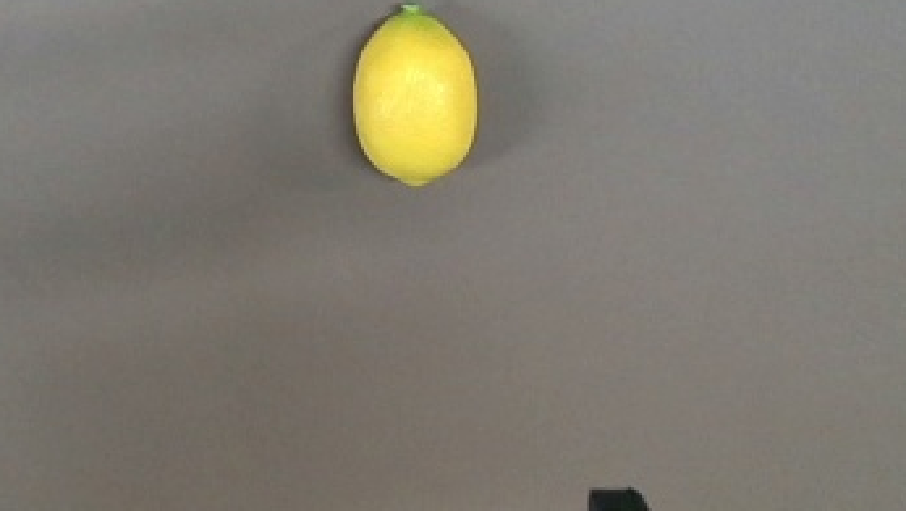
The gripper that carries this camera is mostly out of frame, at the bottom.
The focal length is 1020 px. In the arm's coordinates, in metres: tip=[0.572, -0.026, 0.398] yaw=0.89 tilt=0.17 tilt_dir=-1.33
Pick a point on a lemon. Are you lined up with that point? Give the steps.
Lemon: pixel (415, 79)
Going straight down, the gripper lands at: (400, 89)
Offset right in the image ≈ 0.006 m
Offset up in the image ≈ 0.005 m
Image right, in the arm's axes = (cos(yaw), sin(yaw)) = (cos(0.89), sin(0.89)) = (0.629, 0.777)
Image up, in the arm's axes = (-sin(yaw), cos(yaw)) = (-0.777, 0.629)
Move = offset right × image right + offset up × image up = 0.006 × (0.629, 0.777) + 0.005 × (-0.777, 0.629) = (0.000, 0.008) m
Goal = tip + move = (0.572, -0.026) + (0.000, 0.008) = (0.572, -0.018) m
Distance to move = √(0.000² + 0.008²) = 0.008 m
Lined up (within 0.02 m)? 0.008 < 0.02, so yes
